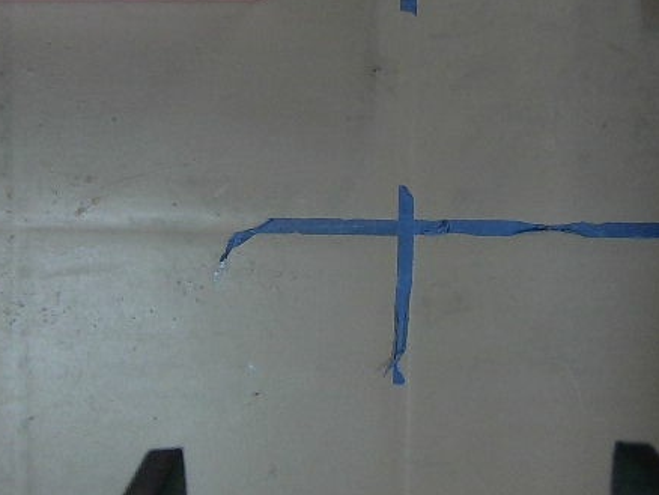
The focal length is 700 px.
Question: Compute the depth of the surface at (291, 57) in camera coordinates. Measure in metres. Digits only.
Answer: 0.434

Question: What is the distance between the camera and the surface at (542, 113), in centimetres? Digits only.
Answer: 43.5

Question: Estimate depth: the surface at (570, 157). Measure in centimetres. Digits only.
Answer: 43.8

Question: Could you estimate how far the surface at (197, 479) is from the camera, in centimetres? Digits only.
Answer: 47.0

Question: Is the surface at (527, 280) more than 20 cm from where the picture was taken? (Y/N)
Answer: Y.

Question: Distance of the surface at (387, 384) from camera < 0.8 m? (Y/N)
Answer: Y.

